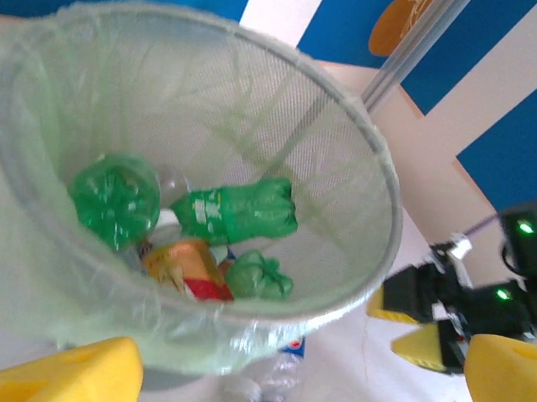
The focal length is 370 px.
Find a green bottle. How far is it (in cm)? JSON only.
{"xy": [113, 193], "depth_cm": 24.4}
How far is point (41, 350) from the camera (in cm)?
35.9
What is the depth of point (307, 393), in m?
0.465
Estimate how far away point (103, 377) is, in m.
0.078
